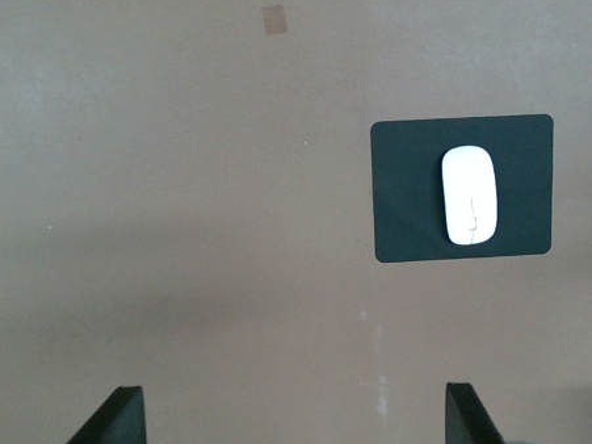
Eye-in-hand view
How far sideways, vertically and forward or back is the mouse from the tool tip? No need to be exact. 168 mm right, 39 mm up and 412 mm forward, gripper frame.
